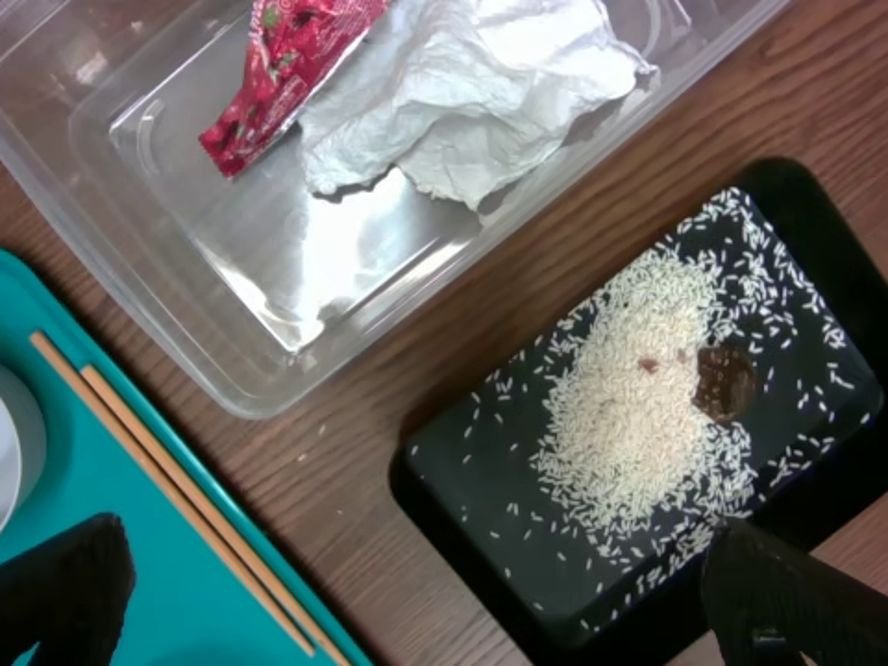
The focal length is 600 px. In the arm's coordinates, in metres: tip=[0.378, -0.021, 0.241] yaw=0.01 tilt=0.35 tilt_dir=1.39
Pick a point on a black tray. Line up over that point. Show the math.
Black tray: at (864, 295)
Going straight down, the gripper lands at: (386, 354)
Offset right in the picture ≈ 0.262 m
Offset up in the picture ≈ 0.036 m
Picture right, in the arm's axes = (cos(yaw), sin(yaw)) = (cos(0.01), sin(0.01)) = (1.000, 0.010)
Picture up, in the arm's axes = (-sin(yaw), cos(yaw)) = (-0.010, 1.000)
Move = offset right × picture right + offset up × picture up = 0.262 × (1.000, 0.010) + 0.036 × (-0.010, 1.000) = (0.262, 0.039) m
New position = tip + move = (0.378, -0.021) + (0.262, 0.039) = (0.640, 0.018) m
Length of the move = √(0.262² + 0.039²) = 0.265 m
Lined up already (within 0.02 m)? 0.265 ≥ 0.02, so no
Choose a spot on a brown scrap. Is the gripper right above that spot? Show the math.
Brown scrap: at (724, 378)
Going straight down, the gripper lands at: (386, 354)
Offset right in the picture ≈ 0.194 m
Offset up in the picture ≈ -0.012 m
Picture right, in the arm's axes = (cos(yaw), sin(yaw)) = (cos(0.01), sin(0.01)) = (1.000, 0.010)
Picture up, in the arm's axes = (-sin(yaw), cos(yaw)) = (-0.010, 1.000)
Move = offset right × picture right + offset up × picture up = 0.194 × (1.000, 0.010) + (-0.012) × (-0.010, 1.000) = (0.194, -0.010) m
New position = tip + move = (0.378, -0.021) + (0.194, -0.010) = (0.572, -0.031) m
Length of the move = √(0.194² + (-0.010)²) = 0.194 m
Lined up (within 0.02 m)? 0.194 ≥ 0.02, so no
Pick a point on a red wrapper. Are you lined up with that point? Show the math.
Red wrapper: at (282, 74)
Going straight down, the gripper lands at: (386, 354)
Offset right in the picture ≈ -0.052 m
Offset up in the picture ≈ 0.141 m
Picture right, in the arm's axes = (cos(yaw), sin(yaw)) = (cos(0.01), sin(0.01)) = (1.000, 0.010)
Picture up, in the arm's axes = (-sin(yaw), cos(yaw)) = (-0.010, 1.000)
Move = offset right × picture right + offset up × picture up = -0.052 × (1.000, 0.010) + 0.141 × (-0.010, 1.000) = (-0.053, 0.140) m
New position = tip + move = (0.378, -0.021) + (-0.053, 0.140) = (0.325, 0.119) m
Length of the move = √((-0.053)² + 0.140²) = 0.150 m
Lined up (within 0.02 m)? 0.150 ≥ 0.02, so no
